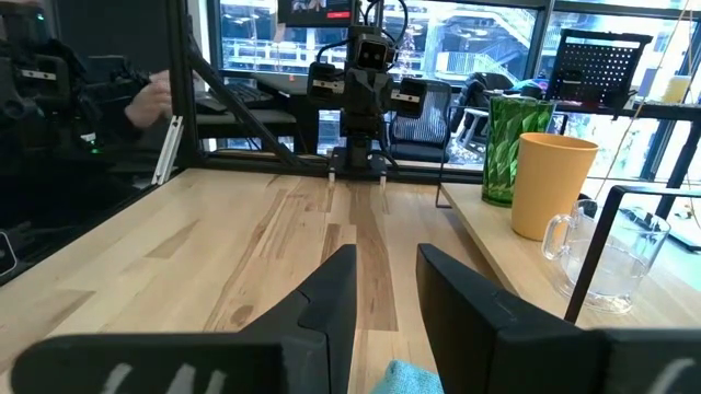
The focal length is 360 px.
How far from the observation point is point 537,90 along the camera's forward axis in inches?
92.94

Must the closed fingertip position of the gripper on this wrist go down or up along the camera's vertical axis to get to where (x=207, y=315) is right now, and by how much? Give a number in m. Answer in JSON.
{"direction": "down", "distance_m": 0.097}

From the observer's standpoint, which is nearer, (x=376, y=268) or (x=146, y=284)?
(x=146, y=284)

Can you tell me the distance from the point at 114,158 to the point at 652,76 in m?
3.594

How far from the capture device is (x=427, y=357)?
0.319m

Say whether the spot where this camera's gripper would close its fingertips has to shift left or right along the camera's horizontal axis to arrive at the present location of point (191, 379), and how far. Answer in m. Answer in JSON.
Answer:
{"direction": "left", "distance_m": 0.027}

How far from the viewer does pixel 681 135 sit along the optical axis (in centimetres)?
344.8

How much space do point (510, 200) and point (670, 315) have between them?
0.835 feet

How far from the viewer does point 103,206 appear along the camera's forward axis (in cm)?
60.9

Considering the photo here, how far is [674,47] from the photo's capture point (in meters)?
3.338

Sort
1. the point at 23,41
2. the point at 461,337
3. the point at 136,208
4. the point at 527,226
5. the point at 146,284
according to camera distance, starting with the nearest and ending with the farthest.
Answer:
1. the point at 461,337
2. the point at 146,284
3. the point at 527,226
4. the point at 136,208
5. the point at 23,41

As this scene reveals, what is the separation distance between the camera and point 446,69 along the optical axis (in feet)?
11.969

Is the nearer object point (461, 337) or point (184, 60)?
point (461, 337)

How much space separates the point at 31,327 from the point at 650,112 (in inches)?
123.28

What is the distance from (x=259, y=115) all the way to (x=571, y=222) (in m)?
0.945

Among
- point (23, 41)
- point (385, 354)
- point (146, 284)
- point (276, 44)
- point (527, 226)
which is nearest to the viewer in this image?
point (385, 354)

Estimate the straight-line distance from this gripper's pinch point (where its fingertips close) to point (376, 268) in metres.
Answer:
0.346

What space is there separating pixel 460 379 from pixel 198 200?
602 mm

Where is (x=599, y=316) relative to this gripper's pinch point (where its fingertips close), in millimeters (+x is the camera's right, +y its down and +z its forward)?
(209, 89, 210)

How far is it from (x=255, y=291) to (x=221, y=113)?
75.5 centimetres

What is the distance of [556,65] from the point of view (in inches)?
85.10

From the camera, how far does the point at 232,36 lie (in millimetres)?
3641

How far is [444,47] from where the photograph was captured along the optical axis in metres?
3.577

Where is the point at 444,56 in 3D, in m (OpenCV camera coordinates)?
(0.884, -1.448, 3.606)

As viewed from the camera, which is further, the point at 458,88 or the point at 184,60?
the point at 458,88

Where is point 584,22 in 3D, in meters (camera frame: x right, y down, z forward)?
(2.223, -1.725, 3.442)

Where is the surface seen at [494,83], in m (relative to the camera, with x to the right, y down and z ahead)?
(1.304, -1.090, 3.362)
